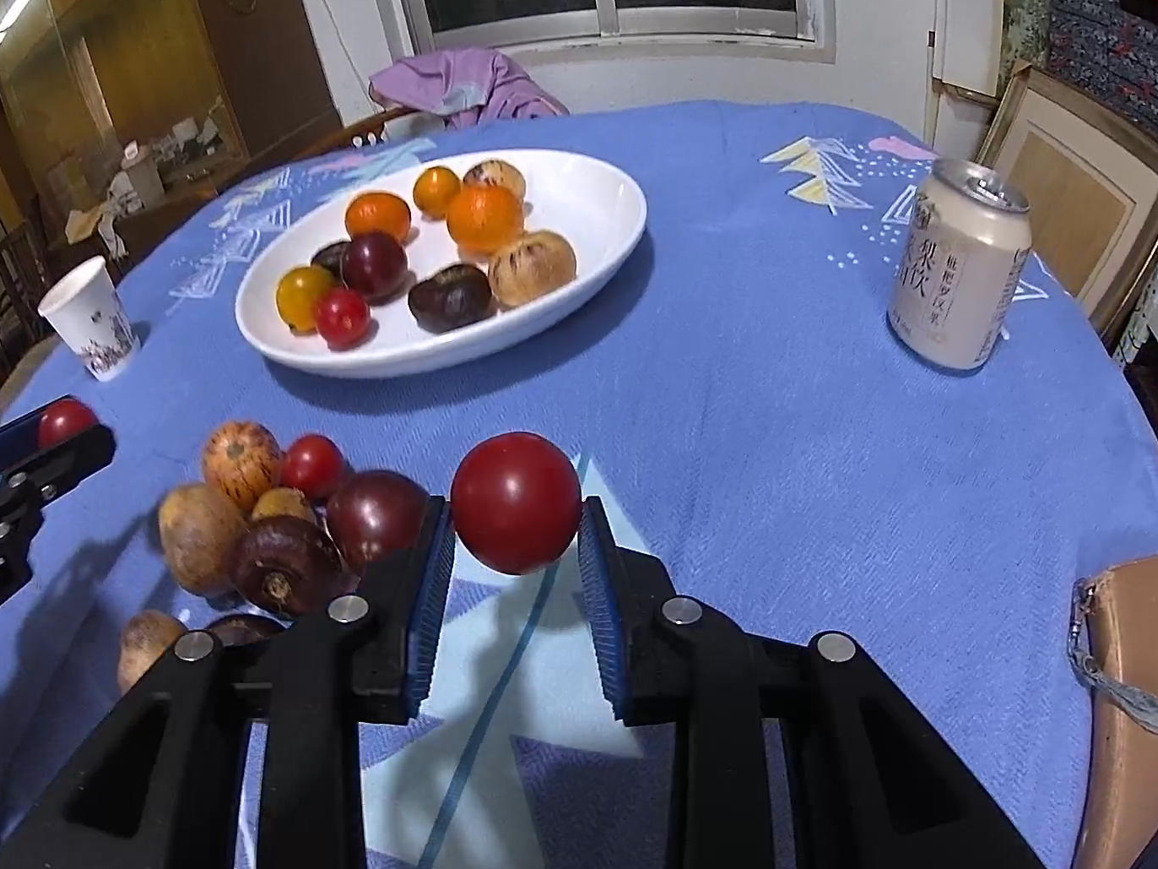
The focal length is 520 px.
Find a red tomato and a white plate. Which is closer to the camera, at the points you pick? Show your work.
Red tomato: at (516, 489), depth ≈ 10.9 cm
White plate: at (581, 199), depth ≈ 33.6 cm
Comparison: 10.9 < 33.6
Answer: red tomato
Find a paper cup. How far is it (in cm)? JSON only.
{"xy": [84, 310], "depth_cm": 29.1}
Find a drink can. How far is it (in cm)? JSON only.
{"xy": [943, 333], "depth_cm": 18.1}
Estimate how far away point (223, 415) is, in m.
0.265
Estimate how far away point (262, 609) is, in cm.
17.4
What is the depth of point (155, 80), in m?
1.148
